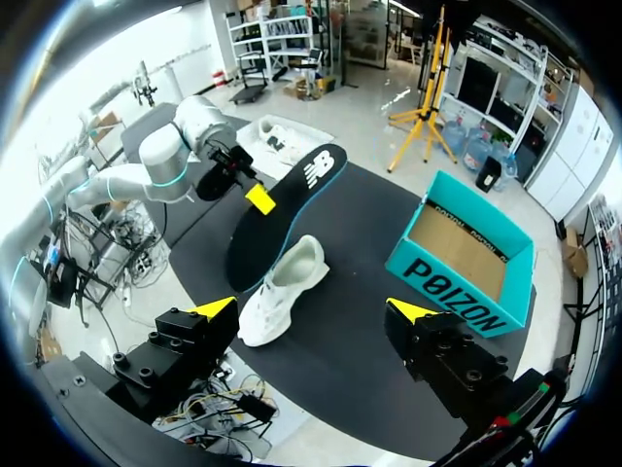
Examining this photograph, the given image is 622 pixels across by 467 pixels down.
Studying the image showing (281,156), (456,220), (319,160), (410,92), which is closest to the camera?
(319,160)

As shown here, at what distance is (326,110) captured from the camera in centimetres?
253.0

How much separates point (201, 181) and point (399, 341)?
1.107 feet

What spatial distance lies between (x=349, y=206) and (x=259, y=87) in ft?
11.89

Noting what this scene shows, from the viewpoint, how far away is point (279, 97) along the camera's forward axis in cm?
291.6

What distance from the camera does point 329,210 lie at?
2.043 ft

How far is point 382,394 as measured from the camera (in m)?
0.34

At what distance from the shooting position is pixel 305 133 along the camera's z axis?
74.8 centimetres

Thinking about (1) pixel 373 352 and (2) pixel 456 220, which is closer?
(1) pixel 373 352

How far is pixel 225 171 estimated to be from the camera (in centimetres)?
30.0

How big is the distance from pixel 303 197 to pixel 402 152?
2050mm

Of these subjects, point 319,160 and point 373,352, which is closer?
point 319,160

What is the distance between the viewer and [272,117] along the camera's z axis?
2.539 ft

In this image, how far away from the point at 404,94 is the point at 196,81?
14.576 feet

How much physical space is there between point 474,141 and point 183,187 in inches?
93.32

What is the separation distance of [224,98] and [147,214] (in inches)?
118.12

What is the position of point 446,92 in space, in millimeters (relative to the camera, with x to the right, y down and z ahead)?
(1693, -1725, 1754)

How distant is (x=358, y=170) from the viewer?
27.96 inches

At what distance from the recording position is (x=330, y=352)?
41.3cm

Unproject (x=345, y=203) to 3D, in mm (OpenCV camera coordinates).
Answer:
(102, -80, 633)

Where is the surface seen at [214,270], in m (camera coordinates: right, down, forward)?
(-0.283, 0.119, 0.538)

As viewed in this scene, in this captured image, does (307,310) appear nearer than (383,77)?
Yes

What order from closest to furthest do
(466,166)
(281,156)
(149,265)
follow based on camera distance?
(281,156) < (149,265) < (466,166)
